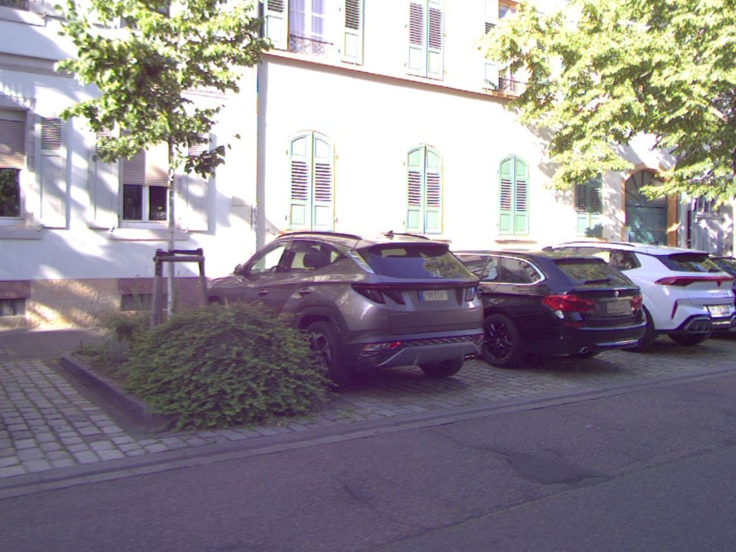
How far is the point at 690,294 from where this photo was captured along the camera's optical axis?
33.2 ft

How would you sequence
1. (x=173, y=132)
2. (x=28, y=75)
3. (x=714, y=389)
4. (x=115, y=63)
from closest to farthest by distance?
(x=115, y=63)
(x=173, y=132)
(x=714, y=389)
(x=28, y=75)

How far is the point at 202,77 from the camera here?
7209 millimetres

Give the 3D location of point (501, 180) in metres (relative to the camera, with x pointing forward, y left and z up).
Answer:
(17.87, -3.48, 2.45)

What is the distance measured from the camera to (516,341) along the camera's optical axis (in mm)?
8491

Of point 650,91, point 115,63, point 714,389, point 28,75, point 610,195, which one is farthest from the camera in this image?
point 610,195

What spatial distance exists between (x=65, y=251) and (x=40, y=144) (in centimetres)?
181

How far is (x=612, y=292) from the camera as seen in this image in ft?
28.0

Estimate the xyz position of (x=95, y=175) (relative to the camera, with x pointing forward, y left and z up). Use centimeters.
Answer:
(1108, 483, 170)

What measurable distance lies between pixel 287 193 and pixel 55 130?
15.7ft

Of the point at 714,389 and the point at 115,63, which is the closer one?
the point at 115,63

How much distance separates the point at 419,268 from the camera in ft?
22.4

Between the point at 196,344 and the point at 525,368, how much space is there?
4331 mm

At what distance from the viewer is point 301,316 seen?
714 cm

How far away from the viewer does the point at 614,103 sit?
14245 millimetres

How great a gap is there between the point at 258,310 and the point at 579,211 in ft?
49.3

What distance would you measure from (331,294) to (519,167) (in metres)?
12.4

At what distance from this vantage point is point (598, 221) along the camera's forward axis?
66.7 feet

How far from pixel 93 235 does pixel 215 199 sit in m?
2.50

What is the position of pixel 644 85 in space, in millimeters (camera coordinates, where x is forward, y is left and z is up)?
(15307, -6099, 4090)

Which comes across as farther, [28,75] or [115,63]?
[28,75]

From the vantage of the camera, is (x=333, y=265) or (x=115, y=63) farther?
(x=333, y=265)

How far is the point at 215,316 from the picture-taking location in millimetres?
6190
